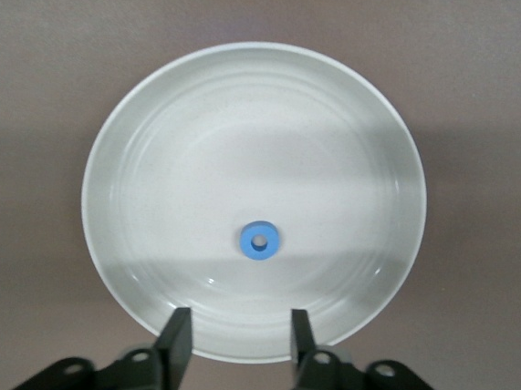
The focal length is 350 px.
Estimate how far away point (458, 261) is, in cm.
24.5
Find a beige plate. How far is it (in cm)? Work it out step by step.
Location: (154, 145)
Endpoints: (91, 257), (415, 147)
Span in the image = √((415 - 91)² + (257 - 147)²) = 342 px
Physical span ≈ 19.6 cm
Distance from the camera = focal length × physical span / span in the image = 350 × 19.6 / 342 = 20.1 cm
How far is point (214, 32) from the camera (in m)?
0.195
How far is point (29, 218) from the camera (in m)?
0.227
